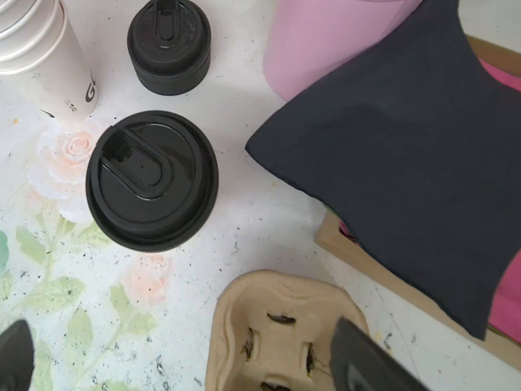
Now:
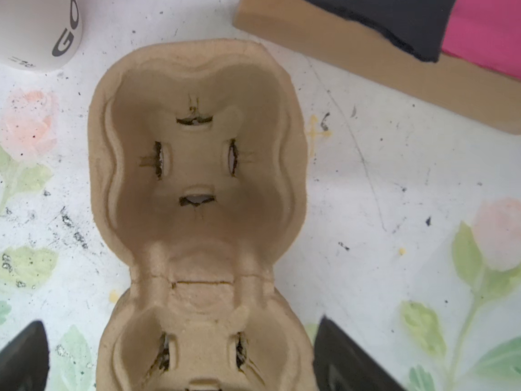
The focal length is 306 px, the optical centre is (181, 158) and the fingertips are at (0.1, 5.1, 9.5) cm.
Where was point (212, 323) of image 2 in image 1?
out of view
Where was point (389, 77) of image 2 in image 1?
[446, 321]
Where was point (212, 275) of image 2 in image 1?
out of view
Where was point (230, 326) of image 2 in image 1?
out of view
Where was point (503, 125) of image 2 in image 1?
out of view
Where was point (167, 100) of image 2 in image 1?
[266, 303]
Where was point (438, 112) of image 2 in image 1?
[492, 361]
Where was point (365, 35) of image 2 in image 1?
[425, 295]
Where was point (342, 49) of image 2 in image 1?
[405, 291]
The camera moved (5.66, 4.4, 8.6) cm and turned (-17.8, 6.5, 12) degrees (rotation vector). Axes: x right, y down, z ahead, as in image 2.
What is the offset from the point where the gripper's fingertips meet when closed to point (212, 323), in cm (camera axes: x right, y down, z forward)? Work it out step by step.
Same point in image 1: out of view, so can't triangulate
Estimated depth ≈ 16.0 cm
Right of the camera ≈ 1.7 cm
Down from the camera ≈ 8.0 cm
From the fingertips = (right, down, depth) - fingertips = (1.7, 8.0, 16.0) - (0.1, 5.1, 9.5) = (1.6, 2.9, 6.5) cm
Is that point where the fingertips would close? no
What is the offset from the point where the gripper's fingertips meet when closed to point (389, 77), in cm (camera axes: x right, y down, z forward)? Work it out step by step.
Same point in image 1: (446, 321)
Lens distortion: small, but non-square pixels can throw off triangulation
Estimated depth ≈ 19.6 cm
Right of the camera ≈ 13.4 cm
Down from the camera ≈ -4.8 cm
From the fingertips = (right, down, depth) - fingertips = (13.4, -4.8, 19.6) - (0.1, 5.1, 9.5) = (13.3, -9.9, 10.1) cm
Is that point where the fingertips would close? no
